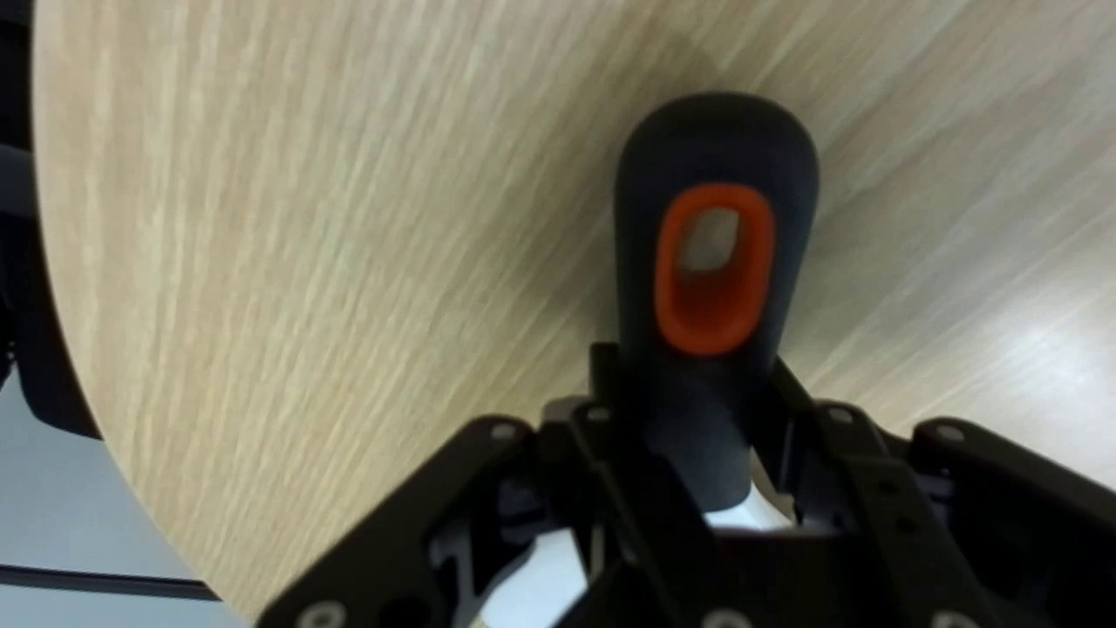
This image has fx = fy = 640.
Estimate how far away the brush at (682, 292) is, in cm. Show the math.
True size ≈ 3.6 cm
Edge pixels: (616, 277), (786, 317)
Size in the image = √((786 − 616)² + (317 − 277)²) = 175 px
Depth = focal length × true size / size in the image = 640 × 3.6 / 175 = 13.2 cm
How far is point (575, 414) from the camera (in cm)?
12.8
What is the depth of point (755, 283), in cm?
12.3
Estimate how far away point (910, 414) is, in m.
0.19
